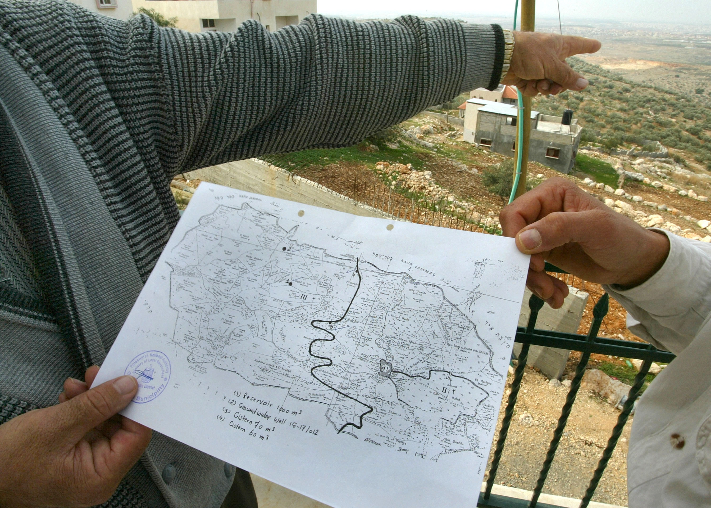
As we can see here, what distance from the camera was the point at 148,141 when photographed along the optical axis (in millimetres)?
814

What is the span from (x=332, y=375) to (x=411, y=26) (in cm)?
83

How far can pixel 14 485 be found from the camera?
23.8 inches

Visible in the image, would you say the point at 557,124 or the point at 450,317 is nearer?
the point at 450,317

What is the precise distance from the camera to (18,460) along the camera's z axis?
23.6 inches

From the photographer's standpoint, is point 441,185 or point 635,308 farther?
point 441,185

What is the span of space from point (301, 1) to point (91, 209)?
77.4 feet

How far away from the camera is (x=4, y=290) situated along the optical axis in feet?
2.12

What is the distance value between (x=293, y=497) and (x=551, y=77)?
1.76 metres

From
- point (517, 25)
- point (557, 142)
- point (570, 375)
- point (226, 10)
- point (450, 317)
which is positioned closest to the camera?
point (450, 317)

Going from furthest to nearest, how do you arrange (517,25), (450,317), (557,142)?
(557,142)
(517,25)
(450,317)

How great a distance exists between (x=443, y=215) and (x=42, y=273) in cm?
842

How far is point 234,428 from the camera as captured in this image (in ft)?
2.19

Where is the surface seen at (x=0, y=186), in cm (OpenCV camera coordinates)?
(-62, -12, 70)

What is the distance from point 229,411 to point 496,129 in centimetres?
1340

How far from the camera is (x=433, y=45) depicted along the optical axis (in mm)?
956

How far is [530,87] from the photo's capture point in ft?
3.73

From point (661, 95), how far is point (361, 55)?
13.3m

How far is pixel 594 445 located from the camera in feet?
15.8

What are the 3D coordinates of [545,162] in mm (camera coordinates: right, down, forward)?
(5231, -2526, 11109)

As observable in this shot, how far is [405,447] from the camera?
608 mm

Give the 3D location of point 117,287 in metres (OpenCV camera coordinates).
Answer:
(-0.45, 0.06, 0.76)

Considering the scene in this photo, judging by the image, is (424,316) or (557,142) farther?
(557,142)
